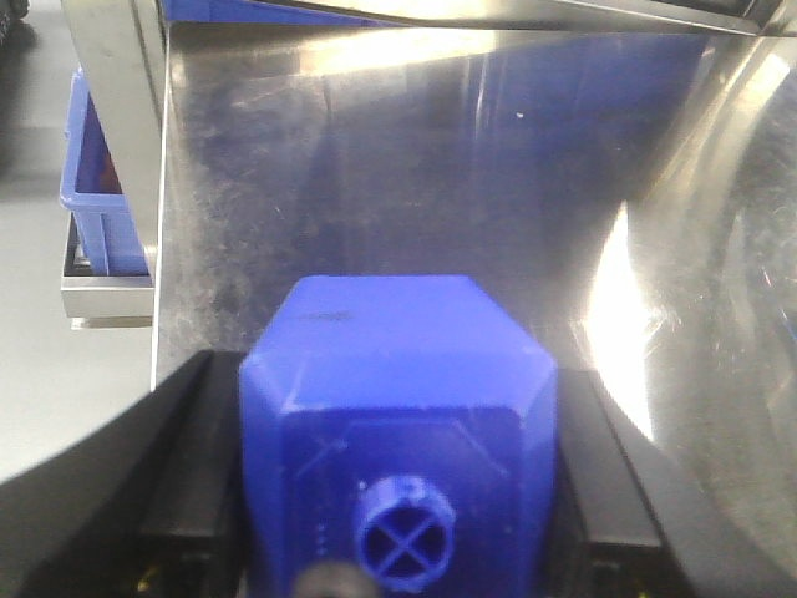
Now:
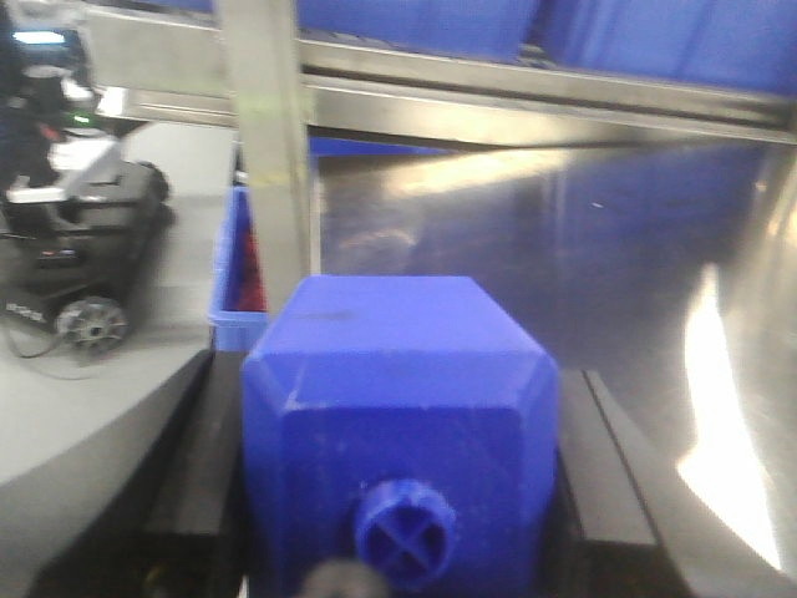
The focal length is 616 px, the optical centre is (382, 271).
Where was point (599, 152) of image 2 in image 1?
[528, 36]
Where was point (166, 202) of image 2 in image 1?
[25, 19]
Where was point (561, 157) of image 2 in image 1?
[484, 41]
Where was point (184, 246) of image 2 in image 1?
[48, 77]
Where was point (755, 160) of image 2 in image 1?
[696, 55]
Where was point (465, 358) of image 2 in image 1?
moved
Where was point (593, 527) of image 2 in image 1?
on the gripper
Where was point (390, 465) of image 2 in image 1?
moved
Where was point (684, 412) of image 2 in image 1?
hidden
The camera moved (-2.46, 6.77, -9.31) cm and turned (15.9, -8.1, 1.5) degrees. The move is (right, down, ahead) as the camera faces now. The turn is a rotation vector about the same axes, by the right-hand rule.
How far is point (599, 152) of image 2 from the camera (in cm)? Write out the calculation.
Match in image 1: (528, 36)
Lens distortion: small
With the camera's turn undone = (528, 36) rotated by (-15.9, 8.1, -1.5) degrees = (607, 207)
Shift in y = 207 − 152 = 55 px
Pixels from centre = 207 − 271 = -64 px
Depth = (focal length × move down − pixels from centre × move ahead) ÷ shift = (616 × 6.77 − (-64) × (-9.31)) ÷ 55 = (4170.32 − 595.84) ÷ 55 = 3574.48 ÷ 55 = 65.0 cm
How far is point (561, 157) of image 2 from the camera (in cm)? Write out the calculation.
Match in image 1: (484, 41)
Lens distortion: small
With the camera's turn undone = (484, 41) rotated by (-15.9, 8.1, -1.5) degrees = (564, 214)
Shift in y = 214 − 157 = 57 px
Pixels from centre = 214 − 271 = -57 px
Depth = (focal length × move down − pixels from centre × move ahead) ÷ shift = (616 × 6.77 − (-57) × (-9.31)) ÷ 57 = (4170.32 − 530.67) ÷ 57 = 3639.65 ÷ 57 = 63.9 cm
